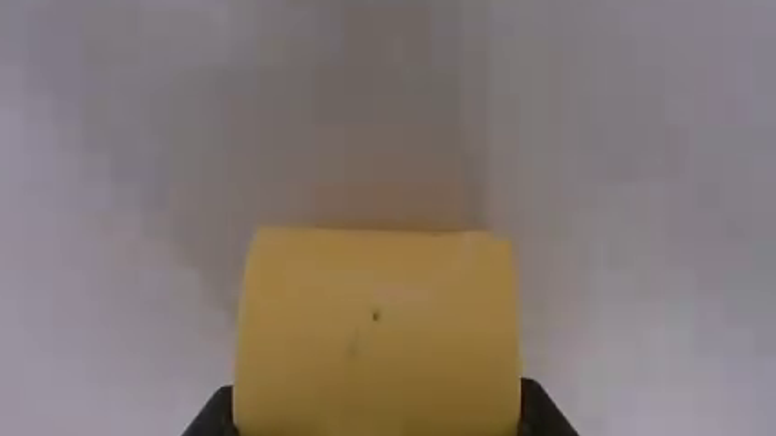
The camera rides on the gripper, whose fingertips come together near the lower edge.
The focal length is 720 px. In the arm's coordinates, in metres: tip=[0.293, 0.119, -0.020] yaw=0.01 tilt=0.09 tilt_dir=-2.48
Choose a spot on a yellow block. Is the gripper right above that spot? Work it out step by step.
Yellow block: pixel (377, 345)
Where the gripper would land: (380, 424)
Offset right in the image ≈ 0.000 m
Offset up in the image ≈ 0.020 m
Image right, in the arm's axes = (cos(yaw), sin(yaw)) = (cos(0.01), sin(0.01)) = (1.000, 0.010)
Image up, in the arm's axes = (-sin(yaw), cos(yaw)) = (-0.010, 1.000)
Move = offset right × image right + offset up × image up = 0.000 × (1.000, 0.010) + 0.020 × (-0.010, 1.000) = (0.000, 0.020) m
New position = tip + move = (0.293, 0.119) + (0.000, 0.020) = (0.293, 0.139) m
Length of the move = √(0.000² + 0.020²) = 0.02000 m
Lined up (within 0.02 m)? 0.02000 ≥ 0.02, so no
